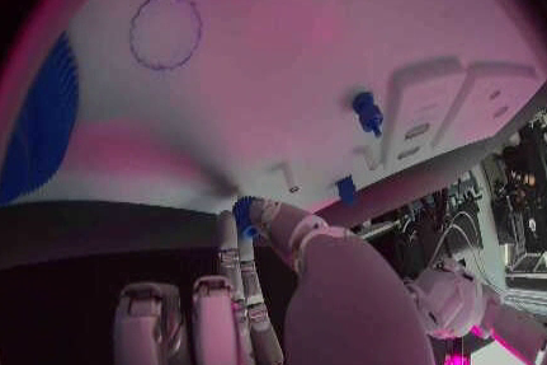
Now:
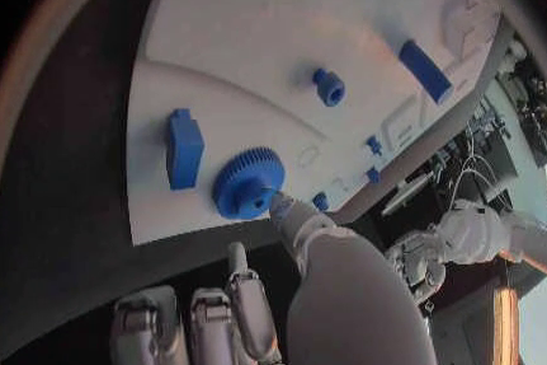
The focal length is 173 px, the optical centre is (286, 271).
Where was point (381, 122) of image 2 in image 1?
[393, 75]
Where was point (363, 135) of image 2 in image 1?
[353, 76]
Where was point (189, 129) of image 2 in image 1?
moved
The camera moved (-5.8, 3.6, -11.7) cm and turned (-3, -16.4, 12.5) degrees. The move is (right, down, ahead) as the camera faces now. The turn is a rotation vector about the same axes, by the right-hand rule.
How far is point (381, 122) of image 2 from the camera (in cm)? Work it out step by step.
Same point in image 1: (393, 75)
Lens distortion: too large to triangulate
Depth by eye ≈ 15.7 cm
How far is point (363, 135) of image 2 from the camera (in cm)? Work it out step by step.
Same point in image 1: (353, 76)
Lens distortion: too large to triangulate
Depth by eye ≈ 16.6 cm
